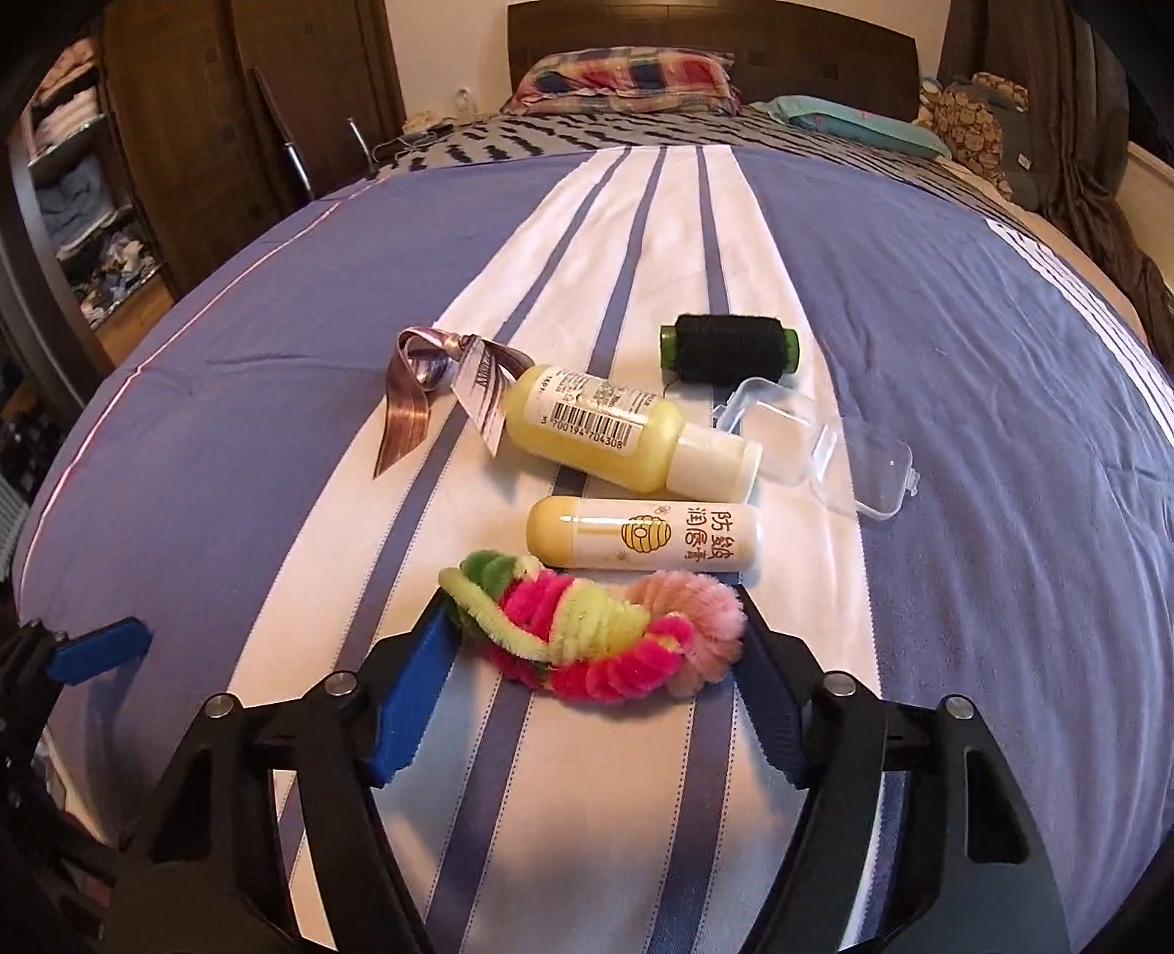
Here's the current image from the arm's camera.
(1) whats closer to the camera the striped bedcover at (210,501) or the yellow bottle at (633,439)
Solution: The yellow bottle, it seems.
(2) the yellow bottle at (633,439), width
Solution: It's about 3.0 cm across.
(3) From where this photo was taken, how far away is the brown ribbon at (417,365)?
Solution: The brown ribbon at (417,365) sits about 17.9 cm away.
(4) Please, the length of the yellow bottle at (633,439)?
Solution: 8.0 cm end to end.
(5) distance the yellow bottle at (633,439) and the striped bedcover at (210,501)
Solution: Approximately 20.3 cm.
